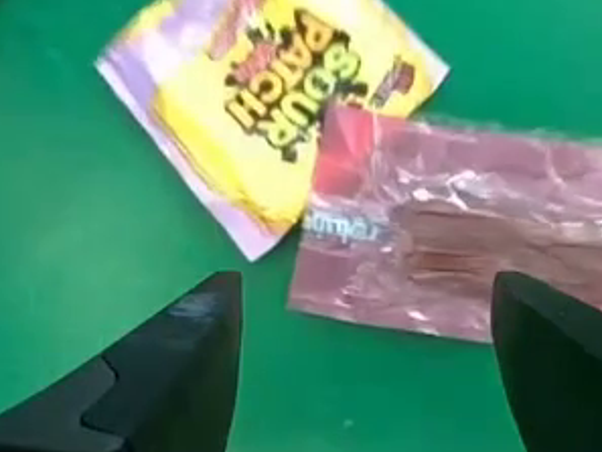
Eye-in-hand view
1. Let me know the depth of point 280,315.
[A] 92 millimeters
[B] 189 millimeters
B
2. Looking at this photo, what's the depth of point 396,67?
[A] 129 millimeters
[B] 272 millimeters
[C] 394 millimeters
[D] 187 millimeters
D
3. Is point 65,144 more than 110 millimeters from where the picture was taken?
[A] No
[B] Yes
B
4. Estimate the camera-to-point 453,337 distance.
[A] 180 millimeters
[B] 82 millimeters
A
